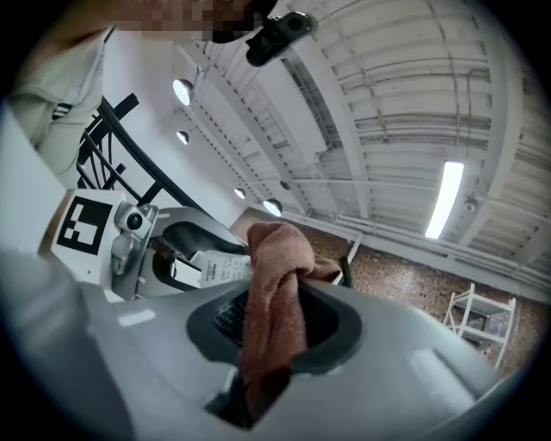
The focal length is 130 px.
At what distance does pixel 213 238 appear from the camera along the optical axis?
0.139m

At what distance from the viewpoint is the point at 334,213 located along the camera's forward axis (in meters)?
2.895

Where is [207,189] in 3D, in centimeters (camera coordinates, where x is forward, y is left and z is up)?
(525.6, 301.0, 115.7)

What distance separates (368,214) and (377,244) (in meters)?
0.684

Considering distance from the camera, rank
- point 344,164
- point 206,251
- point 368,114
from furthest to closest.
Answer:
point 344,164
point 368,114
point 206,251

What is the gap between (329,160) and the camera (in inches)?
85.48

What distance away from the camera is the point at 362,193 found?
6.349ft

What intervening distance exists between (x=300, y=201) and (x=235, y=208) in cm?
372.5

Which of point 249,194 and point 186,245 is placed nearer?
point 186,245

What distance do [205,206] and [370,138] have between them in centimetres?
597.5

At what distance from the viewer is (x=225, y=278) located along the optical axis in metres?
0.131

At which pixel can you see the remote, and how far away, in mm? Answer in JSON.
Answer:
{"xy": [219, 268], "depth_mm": 137}

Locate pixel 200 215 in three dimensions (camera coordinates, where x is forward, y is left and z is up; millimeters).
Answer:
(142, 91, 0)

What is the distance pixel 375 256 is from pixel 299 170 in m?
2.515

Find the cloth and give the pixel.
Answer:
[271,302]

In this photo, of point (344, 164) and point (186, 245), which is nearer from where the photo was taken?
point (186, 245)

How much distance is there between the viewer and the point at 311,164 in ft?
7.488

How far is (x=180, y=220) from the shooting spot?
5.03 inches

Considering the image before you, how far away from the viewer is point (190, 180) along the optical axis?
15.639 feet
